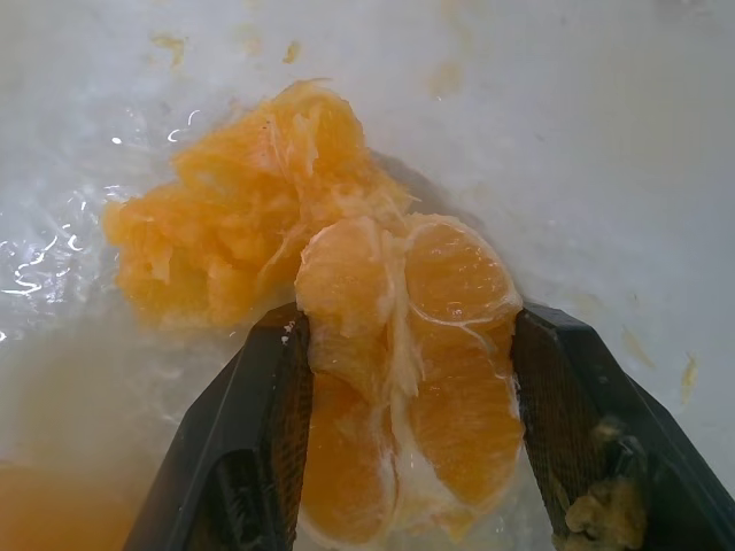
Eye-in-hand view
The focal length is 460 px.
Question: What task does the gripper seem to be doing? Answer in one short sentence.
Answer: It seems to be picking up or moving pieces of peeled orange on a wet, pale surface.

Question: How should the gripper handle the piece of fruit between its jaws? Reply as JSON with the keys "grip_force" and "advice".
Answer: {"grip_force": "gentle", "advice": "Close the jaws only enough to hold the fruit, since it is soft and juicy and will crush or slip if squeezed hard."}

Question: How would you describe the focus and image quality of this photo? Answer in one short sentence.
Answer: The image is a bit soft and smeared, though the fruit in the middle is still easy to make out.

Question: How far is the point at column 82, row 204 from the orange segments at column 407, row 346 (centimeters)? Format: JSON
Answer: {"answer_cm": 8}

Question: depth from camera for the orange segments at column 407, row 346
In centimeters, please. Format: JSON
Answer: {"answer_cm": 9}

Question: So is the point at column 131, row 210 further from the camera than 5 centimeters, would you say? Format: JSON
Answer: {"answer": true}

